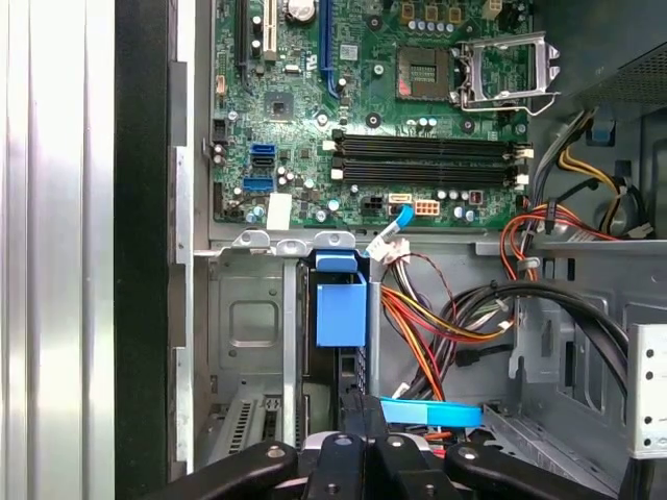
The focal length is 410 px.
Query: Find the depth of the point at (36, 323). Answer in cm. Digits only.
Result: 30.9
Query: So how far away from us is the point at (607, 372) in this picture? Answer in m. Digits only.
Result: 0.242
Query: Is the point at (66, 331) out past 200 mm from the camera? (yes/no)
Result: Yes
